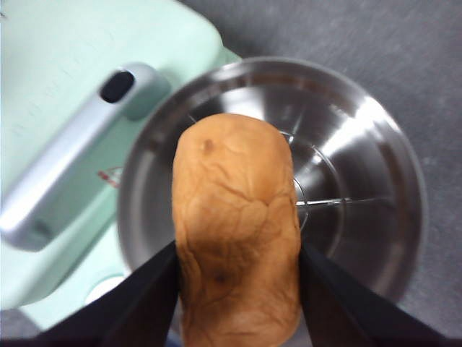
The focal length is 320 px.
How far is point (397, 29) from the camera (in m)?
0.336
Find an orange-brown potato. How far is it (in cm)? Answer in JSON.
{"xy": [236, 220], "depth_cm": 10.7}
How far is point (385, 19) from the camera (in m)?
0.338
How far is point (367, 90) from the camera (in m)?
0.324
